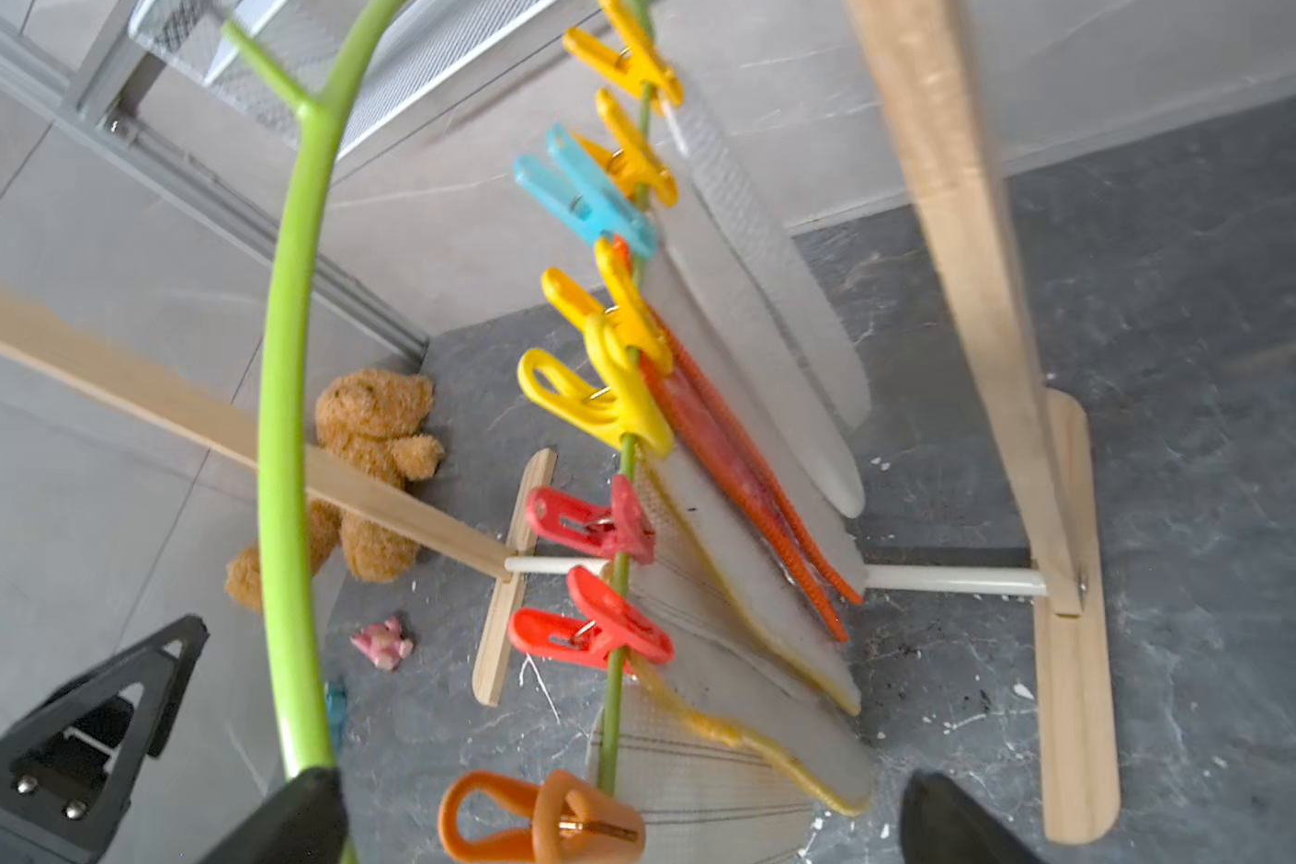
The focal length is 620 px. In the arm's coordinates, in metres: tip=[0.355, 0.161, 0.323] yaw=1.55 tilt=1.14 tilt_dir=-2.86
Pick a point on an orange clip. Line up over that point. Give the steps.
Orange clip: at (586, 830)
Going straight down, the gripper lands at: (976, 862)
Error right in the picture ≈ -0.041 m
Error up in the picture ≈ 0.000 m
Picture right, in the arm's axes = (cos(yaw), sin(yaw)) = (cos(1.55), sin(1.55)) = (0.021, 1.000)
Picture up, in the arm's axes = (-sin(yaw), cos(yaw)) = (-1.000, 0.021)
Move = error right · picture right + error up · picture up = -0.041 · (0.021, 1.000) + 0.000 · (-1.000, 0.021) = (-0.001, -0.041) m
Goal = tip + move = (0.355, 0.161) + (-0.001, -0.041) = (0.354, 0.120) m
Length of the move = √((-0.001)² + (-0.041)²) = 0.041 m
Lined up to begin with (within 0.02 m)? 0.041 ≥ 0.02, so no
